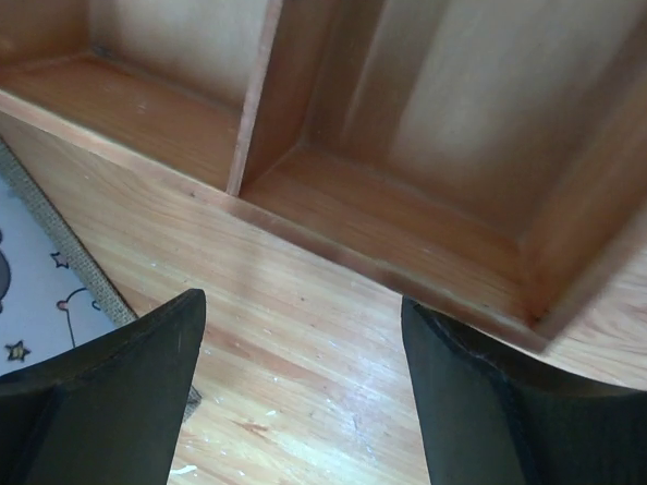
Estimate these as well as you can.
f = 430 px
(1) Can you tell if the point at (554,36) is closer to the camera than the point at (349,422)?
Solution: Yep.
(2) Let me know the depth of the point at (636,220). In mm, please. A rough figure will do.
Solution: About 84 millimetres.
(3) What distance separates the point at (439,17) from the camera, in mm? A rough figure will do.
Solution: About 118 millimetres.
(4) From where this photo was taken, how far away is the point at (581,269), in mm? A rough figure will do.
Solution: About 94 millimetres.
